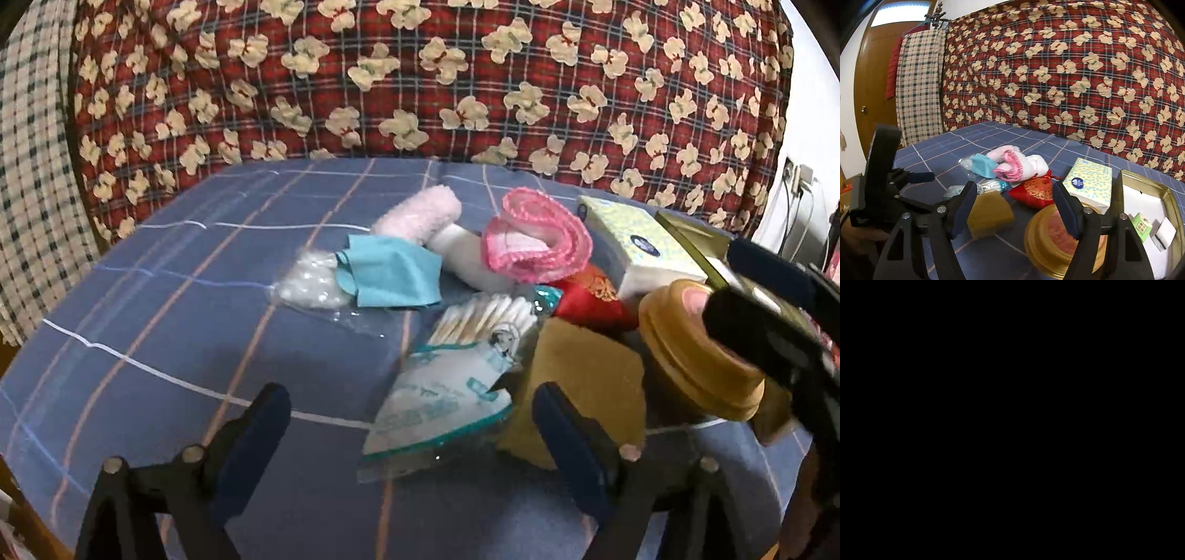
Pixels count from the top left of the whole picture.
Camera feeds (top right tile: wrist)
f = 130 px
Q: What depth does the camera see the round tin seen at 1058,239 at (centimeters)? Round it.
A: 11 cm
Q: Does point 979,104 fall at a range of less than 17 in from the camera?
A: Nope
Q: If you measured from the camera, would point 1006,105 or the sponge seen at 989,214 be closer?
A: The sponge seen at 989,214
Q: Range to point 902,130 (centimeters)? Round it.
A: 74 cm
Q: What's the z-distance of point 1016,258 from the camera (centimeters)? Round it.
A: 13 cm
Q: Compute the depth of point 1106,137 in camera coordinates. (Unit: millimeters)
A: 422 mm
